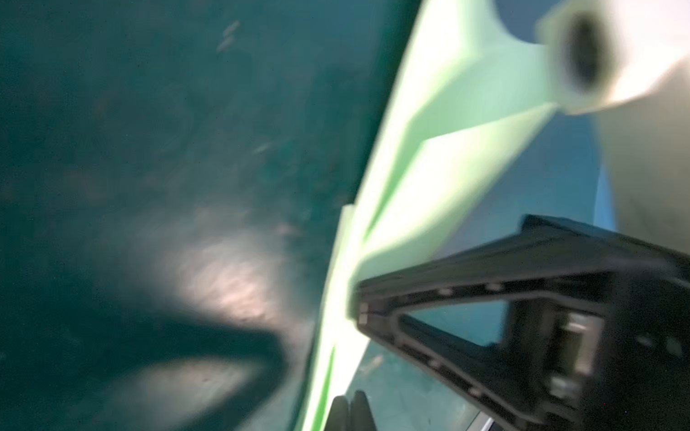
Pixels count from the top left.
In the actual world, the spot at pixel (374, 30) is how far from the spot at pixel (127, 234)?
8.9 cm
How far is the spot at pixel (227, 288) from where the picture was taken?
8.2 cm
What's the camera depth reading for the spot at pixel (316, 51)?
8.8 cm
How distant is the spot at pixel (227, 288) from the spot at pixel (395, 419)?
12.3 cm
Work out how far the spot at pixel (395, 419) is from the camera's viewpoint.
15.6 cm
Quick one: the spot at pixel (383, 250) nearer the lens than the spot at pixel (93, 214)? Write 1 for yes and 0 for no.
0
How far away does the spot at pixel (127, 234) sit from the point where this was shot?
6.5 cm
